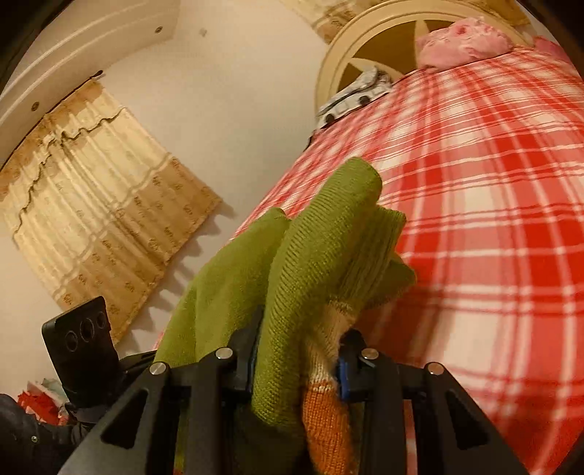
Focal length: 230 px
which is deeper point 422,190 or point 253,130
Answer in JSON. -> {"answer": "point 253,130"}
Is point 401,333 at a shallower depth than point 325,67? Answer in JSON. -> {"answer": true}
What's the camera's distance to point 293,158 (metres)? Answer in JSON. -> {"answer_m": 2.18}
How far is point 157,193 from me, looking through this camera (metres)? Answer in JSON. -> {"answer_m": 1.42}
